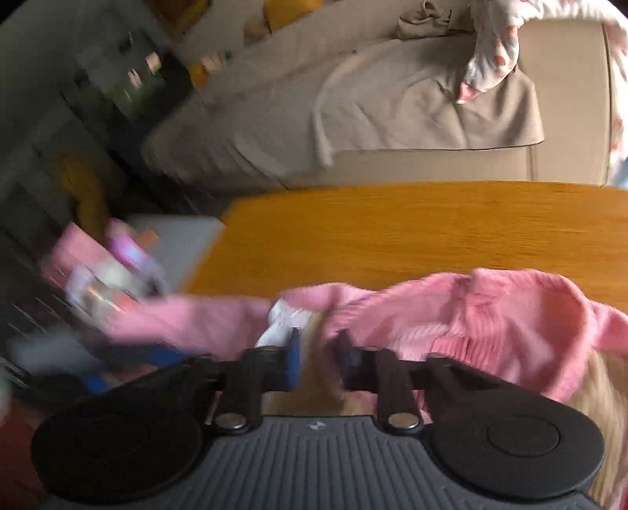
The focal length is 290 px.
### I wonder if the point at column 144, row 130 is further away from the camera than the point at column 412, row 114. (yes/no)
Yes.

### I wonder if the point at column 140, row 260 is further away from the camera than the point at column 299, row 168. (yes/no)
No.

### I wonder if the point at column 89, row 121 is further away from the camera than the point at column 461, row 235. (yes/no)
Yes.

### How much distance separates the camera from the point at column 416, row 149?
The point at column 416, row 149 sits about 738 millimetres away.

